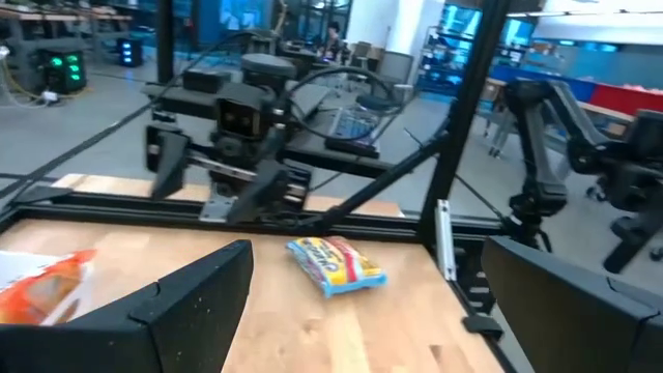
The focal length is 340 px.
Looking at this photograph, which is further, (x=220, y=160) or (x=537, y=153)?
(x=537, y=153)

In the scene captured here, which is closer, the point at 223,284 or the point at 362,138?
the point at 223,284

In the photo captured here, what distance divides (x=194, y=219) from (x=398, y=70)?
400.5cm

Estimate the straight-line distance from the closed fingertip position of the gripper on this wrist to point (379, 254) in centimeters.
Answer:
54.4

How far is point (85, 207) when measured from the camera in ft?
1.91

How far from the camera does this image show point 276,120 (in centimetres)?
36.4

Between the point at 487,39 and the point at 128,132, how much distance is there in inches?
136.69

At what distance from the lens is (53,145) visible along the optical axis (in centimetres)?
264.5

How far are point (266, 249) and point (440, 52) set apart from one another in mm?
5125

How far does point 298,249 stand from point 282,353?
17.9 cm

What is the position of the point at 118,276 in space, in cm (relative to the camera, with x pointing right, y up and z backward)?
(-30.7, -12.3, -47.4)

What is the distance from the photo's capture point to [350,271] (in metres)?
0.51

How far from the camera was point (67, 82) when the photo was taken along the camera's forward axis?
12.748ft

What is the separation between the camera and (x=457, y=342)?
472 mm

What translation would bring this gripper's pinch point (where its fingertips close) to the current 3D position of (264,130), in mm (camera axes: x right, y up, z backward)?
(-84, 82, -246)

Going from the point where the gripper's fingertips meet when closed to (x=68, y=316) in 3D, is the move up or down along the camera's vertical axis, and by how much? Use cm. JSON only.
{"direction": "down", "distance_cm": 11.1}

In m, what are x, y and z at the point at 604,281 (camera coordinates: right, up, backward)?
(0.059, -0.020, -0.072)

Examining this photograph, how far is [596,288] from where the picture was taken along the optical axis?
0.225ft

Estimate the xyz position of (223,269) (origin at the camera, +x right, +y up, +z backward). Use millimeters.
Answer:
(-28, -20, -85)

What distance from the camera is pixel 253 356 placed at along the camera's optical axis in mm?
397

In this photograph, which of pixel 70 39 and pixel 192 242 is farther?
pixel 70 39

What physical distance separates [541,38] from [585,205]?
2605 mm

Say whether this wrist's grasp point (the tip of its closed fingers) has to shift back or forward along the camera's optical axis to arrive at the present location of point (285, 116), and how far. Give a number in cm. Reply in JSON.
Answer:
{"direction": "forward", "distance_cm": 26.5}

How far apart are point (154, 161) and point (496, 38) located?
532 millimetres

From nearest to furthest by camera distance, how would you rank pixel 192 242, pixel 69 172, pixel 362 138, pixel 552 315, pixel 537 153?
pixel 552 315 < pixel 192 242 < pixel 537 153 < pixel 362 138 < pixel 69 172

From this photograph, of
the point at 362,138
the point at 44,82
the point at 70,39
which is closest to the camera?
the point at 362,138

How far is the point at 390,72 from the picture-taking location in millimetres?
4177
